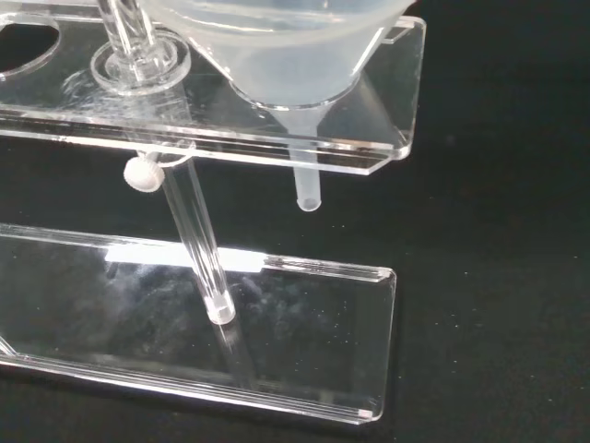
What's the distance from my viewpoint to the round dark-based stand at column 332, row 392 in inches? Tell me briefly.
I can't answer that: there isn't a round dark-based stand in the photo.
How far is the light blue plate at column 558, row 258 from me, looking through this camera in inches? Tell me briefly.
This image doesn't seem to have a light blue plate in it.
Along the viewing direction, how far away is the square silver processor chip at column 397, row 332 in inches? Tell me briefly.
I can't see the square silver processor chip here.
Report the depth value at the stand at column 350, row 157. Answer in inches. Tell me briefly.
It's about 6.6in away.
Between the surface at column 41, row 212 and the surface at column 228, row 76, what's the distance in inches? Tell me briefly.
I'd say 11.5in.
